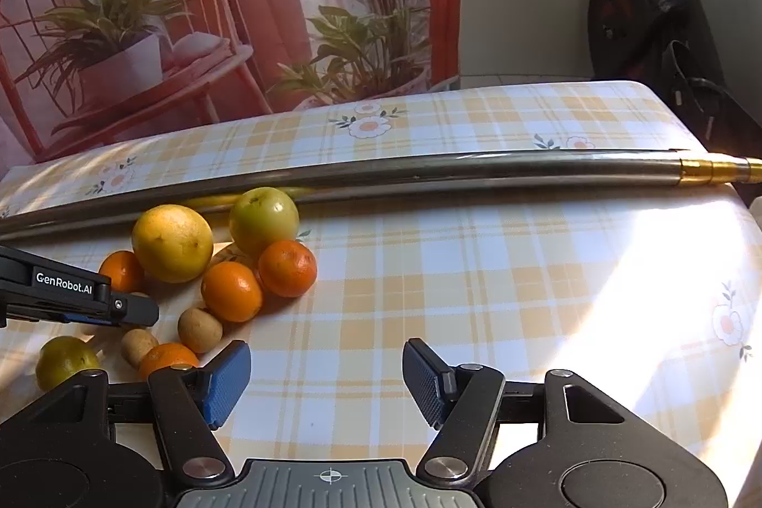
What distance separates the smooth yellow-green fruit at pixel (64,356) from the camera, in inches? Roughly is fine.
9 in
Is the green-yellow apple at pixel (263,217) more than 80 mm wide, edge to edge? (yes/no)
no
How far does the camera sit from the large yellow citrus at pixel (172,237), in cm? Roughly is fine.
25 cm
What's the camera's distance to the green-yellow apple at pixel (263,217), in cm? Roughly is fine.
26 cm
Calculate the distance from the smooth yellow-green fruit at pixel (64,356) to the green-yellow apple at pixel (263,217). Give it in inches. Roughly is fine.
6 in
